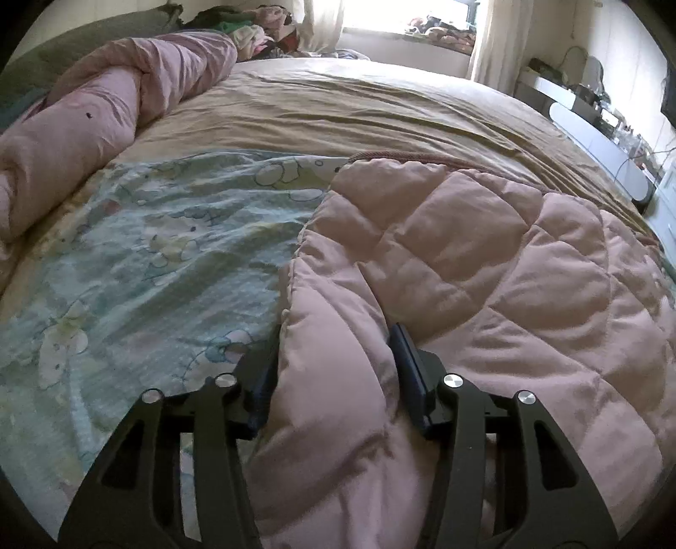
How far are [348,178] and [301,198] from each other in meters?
0.110

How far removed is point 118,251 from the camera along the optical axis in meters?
0.218

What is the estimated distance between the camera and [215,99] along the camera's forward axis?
1.783 ft

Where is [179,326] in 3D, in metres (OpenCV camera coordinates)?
(-0.123, 0.044, 0.173)

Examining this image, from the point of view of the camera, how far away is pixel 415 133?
1.280 feet

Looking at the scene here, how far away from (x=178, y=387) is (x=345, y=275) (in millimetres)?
141

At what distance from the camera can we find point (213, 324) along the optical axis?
0.176m

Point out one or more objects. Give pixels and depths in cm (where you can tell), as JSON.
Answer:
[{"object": "pink quilted padded garment", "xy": [485, 270], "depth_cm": 12.4}, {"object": "tan bed cover", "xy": [359, 105], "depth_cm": 47.2}, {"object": "cluttered desk", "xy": [592, 97]}, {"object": "rolled pink duvet", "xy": [85, 126]}, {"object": "pale green cartoon-print sheet", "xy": [148, 253], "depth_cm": 21.7}]

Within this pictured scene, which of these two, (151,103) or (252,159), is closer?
(252,159)

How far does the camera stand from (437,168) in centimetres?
15.7

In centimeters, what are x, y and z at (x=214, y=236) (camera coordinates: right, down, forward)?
(-11.7, -3.2, 22.8)

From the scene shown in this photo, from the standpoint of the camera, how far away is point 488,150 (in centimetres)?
38.4

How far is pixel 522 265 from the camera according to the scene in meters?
0.115

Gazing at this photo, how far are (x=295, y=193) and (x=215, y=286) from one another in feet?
0.430

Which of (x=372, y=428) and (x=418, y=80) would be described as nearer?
(x=372, y=428)

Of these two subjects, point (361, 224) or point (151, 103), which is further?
point (151, 103)

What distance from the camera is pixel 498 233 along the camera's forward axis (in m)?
0.128

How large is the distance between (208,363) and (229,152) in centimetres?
28.8
